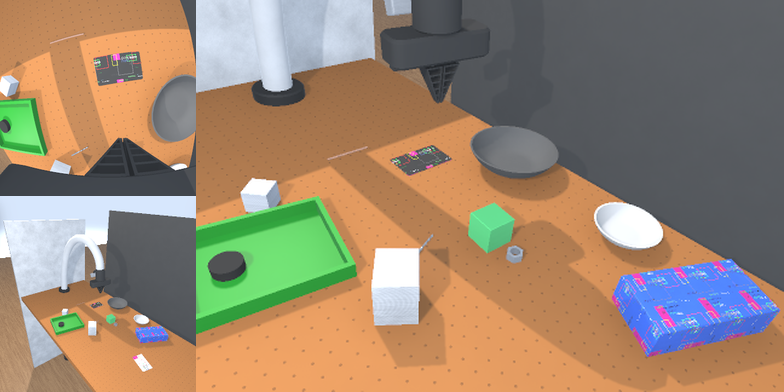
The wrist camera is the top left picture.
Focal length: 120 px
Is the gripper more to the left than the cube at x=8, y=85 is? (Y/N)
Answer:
N
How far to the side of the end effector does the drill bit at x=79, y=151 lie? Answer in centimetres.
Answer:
left: 8.5
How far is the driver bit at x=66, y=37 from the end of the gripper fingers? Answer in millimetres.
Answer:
203
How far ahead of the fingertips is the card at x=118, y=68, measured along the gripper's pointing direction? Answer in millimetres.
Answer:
133
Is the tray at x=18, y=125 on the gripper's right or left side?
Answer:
left
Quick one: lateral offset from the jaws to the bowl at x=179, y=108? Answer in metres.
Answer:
right: 0.143
